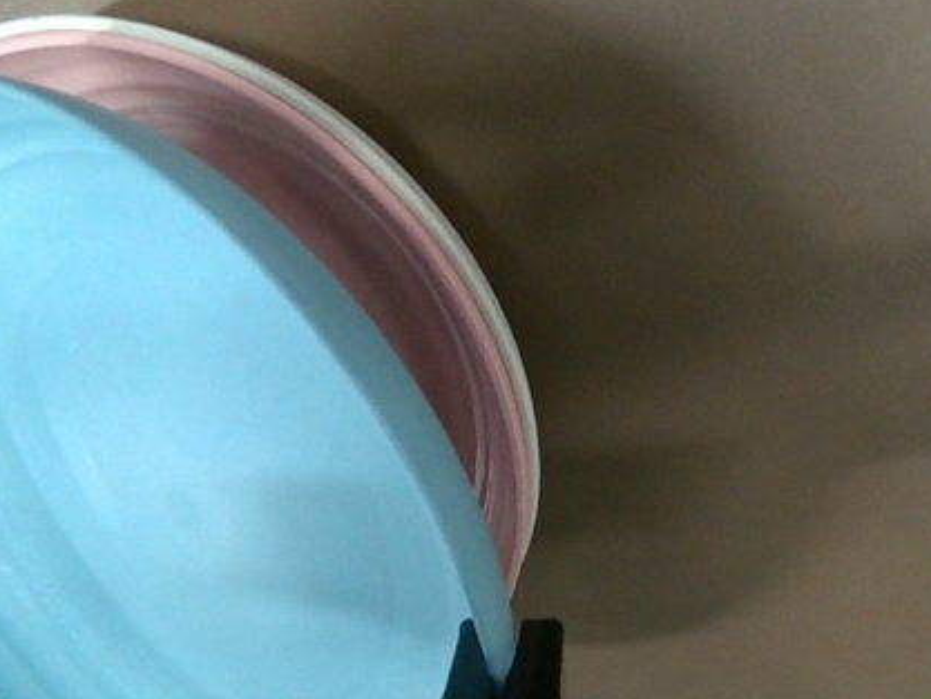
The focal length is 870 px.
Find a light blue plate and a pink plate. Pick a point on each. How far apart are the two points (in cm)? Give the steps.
Light blue plate: at (159, 487), depth: about 19.6 cm
Pink plate: at (224, 108), depth: about 17.5 cm
Gap in the image plane: about 8.4 cm
Depth gap = 19.6 - 17.5 = 2.1 cm
Total distance = sqrt(gap in the image plane^2 + depth gap^2) = sqrt(8.4^2 + 2.1^2) = 8.7 cm
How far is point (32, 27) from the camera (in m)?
0.181
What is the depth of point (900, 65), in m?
0.166
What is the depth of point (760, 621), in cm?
24.3
